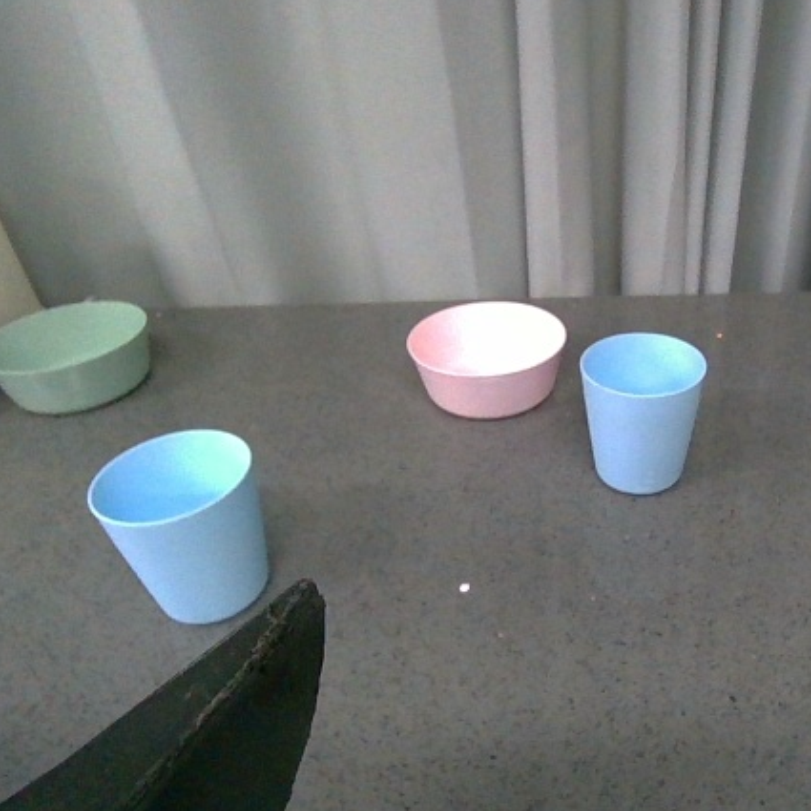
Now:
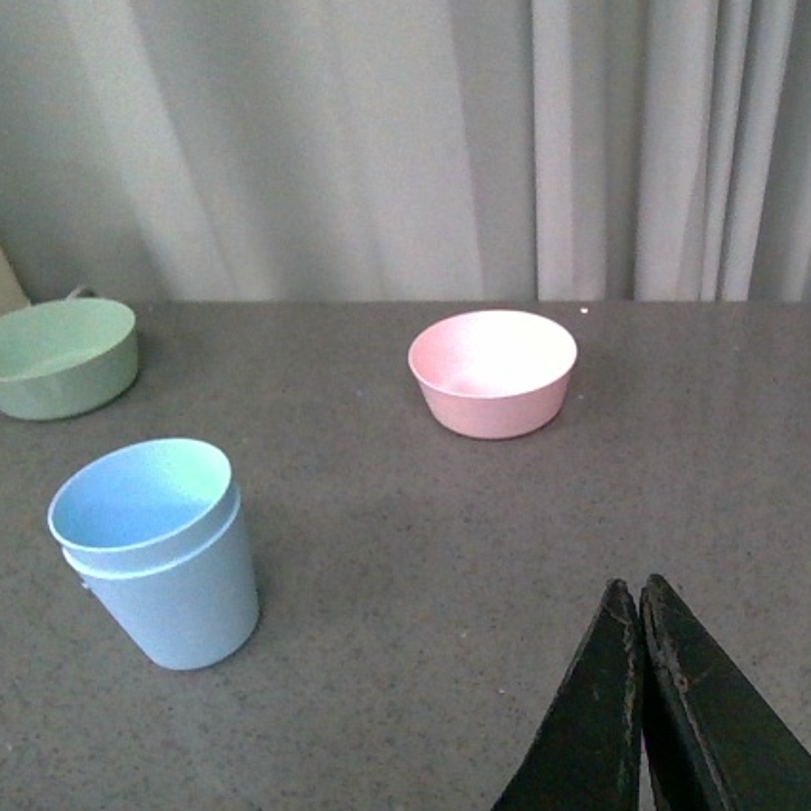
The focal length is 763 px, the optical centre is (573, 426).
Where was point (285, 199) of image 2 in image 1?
[286, 206]
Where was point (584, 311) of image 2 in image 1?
[574, 306]
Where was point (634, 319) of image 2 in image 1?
[621, 312]
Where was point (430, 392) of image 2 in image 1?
[428, 374]
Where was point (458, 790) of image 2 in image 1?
[462, 720]
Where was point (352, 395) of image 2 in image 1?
[353, 385]
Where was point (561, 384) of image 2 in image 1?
[554, 364]
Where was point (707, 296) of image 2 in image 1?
[690, 289]
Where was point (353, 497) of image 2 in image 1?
[357, 472]
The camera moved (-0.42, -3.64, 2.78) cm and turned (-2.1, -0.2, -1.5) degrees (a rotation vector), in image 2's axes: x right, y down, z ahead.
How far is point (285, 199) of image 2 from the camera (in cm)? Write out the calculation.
Same point in image 1: (286, 206)
Lens distortion: small
Corrected for the turn = (286, 206) rotated by (2.1, 0.2, 1.5) degrees = (292, 168)
Shift in y = 168 - 199 = -31 px
Pixels from centre = 168 - 426 = -258 px
Depth = (focal length * move down - pixels from centre * move ahead) / shift = (763 * (-3.64) - (-258) * 2.78) / (-31) = (-2777.32 - (-717.24)) / (-31) = -2060.08 / (-31) = 66.5 cm
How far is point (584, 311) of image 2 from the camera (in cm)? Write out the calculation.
Same point in image 1: (574, 306)
Lens distortion: small
Corrected for the turn = (574, 306) rotated by (2.1, 0.2, 1.5) degrees = (580, 277)
Shift in y = 277 - 311 = -34 px
Pixels from centre = 277 - 426 = -149 px
Depth = (focal length * move down - pixels from centre * move ahead) / shift = (763 * (-3.64) - (-149) * 2.78) / (-34) = (-2777.32 - (-414.22)) / (-34) = -2363.1 / (-34) = 69.5 cm
